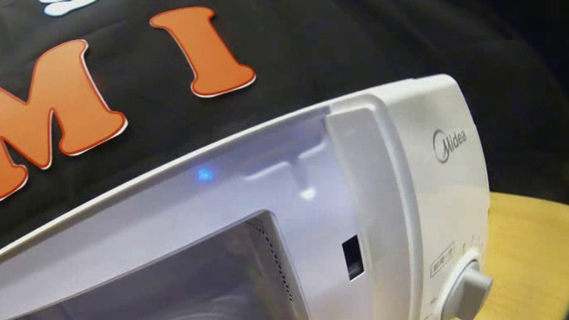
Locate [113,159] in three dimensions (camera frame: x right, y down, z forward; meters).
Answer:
(-0.305, -0.013, 0.416)

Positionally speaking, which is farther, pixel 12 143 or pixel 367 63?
pixel 367 63

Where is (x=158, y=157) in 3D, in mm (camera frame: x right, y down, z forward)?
(-229, -10, 453)

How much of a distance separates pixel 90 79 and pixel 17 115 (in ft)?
0.584

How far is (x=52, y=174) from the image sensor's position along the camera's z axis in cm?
35.7

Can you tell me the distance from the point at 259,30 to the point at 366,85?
1.060ft

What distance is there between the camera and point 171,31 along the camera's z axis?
0.503 meters

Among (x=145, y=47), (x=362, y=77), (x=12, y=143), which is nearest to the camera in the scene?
(x=12, y=143)

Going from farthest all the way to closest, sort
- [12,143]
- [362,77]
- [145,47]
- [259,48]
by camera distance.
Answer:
[362,77] > [259,48] > [145,47] > [12,143]

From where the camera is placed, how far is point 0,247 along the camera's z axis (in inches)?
10.90

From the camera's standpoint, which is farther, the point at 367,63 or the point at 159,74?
the point at 367,63

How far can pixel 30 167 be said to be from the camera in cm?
33.6

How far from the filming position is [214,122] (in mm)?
512

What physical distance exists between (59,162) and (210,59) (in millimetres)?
392

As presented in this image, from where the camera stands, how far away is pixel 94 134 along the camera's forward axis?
404 millimetres

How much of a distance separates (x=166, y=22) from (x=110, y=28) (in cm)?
12.5

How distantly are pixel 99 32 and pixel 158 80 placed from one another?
20.7 centimetres

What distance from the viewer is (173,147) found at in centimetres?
46.9

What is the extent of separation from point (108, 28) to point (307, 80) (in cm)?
47.1

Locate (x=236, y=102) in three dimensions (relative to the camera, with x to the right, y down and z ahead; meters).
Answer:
(-0.090, -0.137, 0.539)

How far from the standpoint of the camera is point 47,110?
364 millimetres

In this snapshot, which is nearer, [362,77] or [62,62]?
[62,62]

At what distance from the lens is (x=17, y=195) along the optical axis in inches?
12.45
